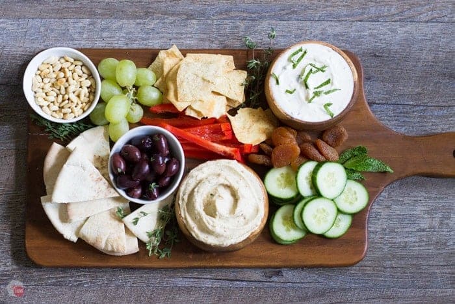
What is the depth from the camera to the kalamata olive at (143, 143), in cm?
104.2
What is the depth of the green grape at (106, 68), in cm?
108.4
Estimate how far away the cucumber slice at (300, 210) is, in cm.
106.3
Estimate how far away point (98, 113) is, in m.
1.079
